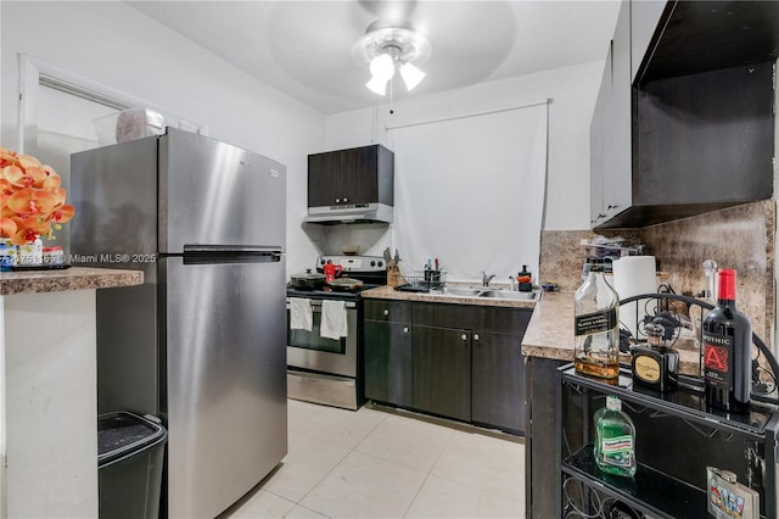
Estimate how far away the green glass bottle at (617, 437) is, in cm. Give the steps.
Opposite edges: (614, 396), (614, 475)
Physical size ≈ 21.8 cm
Apparent size = 475 − 396 = 79 px
Focal length ≈ 340 px
Depth = focal length × physical size / apparent size = 340 × 21.8 / 79 = 93.8 cm
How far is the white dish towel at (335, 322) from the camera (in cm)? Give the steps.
Opposite edges: (334, 300), (334, 340)
Physical size ≈ 31.3 cm
Apparent size = 340 − 300 = 40 px
Depth = focal length × physical size / apparent size = 340 × 31.3 / 40 = 266.1 cm
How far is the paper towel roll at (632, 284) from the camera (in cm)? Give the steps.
Opposite edges: (634, 255), (634, 338)
Physical size ≈ 31.7 cm
Apparent size = 338 − 255 = 83 px
Depth = focal length × physical size / apparent size = 340 × 31.7 / 83 = 129.9 cm
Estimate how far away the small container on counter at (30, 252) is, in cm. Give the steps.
Opposite edges: (37, 238), (37, 265)
Physical size ≈ 7.7 cm
Apparent size = 265 − 238 = 27 px
Depth = focal length × physical size / apparent size = 340 × 7.7 / 27 = 97.0 cm
